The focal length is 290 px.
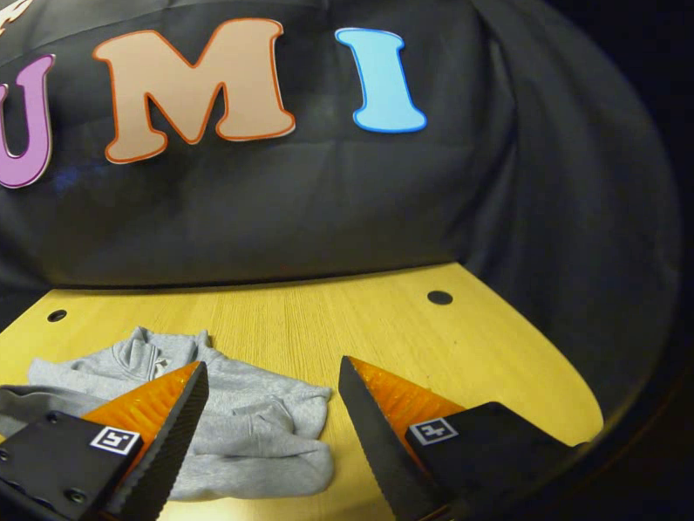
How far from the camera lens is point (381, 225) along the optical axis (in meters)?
0.555

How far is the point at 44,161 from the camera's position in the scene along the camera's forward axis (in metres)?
0.252

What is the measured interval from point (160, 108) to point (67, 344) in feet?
1.785

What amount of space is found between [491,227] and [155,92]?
796mm

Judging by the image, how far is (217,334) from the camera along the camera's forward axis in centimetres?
44.1

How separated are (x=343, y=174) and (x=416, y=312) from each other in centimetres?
32.7

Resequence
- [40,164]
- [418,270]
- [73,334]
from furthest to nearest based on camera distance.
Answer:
[418,270] > [73,334] > [40,164]

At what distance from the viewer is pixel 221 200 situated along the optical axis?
44.4 cm

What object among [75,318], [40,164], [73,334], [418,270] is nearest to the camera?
[40,164]

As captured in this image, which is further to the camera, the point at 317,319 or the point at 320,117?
the point at 317,319

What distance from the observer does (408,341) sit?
45.5 centimetres

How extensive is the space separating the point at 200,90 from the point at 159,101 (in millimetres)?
75

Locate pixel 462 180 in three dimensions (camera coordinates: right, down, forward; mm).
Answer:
(269, -191, 568)

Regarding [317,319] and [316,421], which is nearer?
[316,421]

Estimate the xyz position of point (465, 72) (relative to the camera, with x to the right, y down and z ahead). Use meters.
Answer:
(0.330, -0.480, 0.484)

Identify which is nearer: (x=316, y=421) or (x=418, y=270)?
(x=316, y=421)

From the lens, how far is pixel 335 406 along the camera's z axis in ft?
1.068

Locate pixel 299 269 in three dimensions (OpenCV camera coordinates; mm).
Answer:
(-94, 20, 556)

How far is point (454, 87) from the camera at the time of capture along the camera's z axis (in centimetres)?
48.8

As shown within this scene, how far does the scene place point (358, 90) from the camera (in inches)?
17.18

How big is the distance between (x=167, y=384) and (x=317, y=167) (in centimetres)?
45.6

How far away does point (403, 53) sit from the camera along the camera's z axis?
42.7 centimetres

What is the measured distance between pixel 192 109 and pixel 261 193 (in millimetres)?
212
